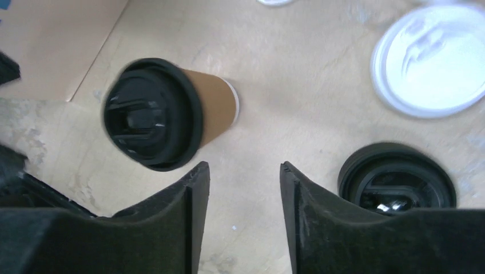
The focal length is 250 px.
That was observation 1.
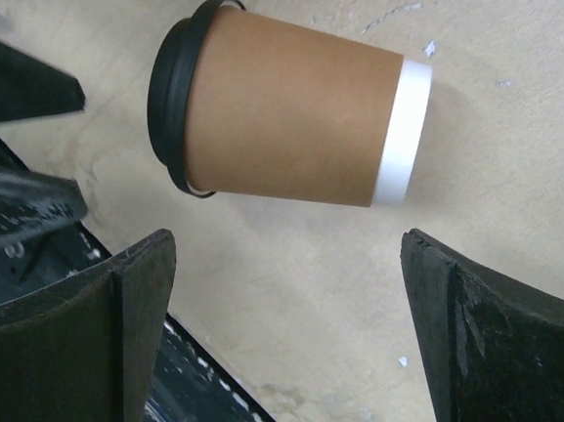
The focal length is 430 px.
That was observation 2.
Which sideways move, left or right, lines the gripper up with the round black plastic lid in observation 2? left
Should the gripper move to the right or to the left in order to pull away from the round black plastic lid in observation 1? left
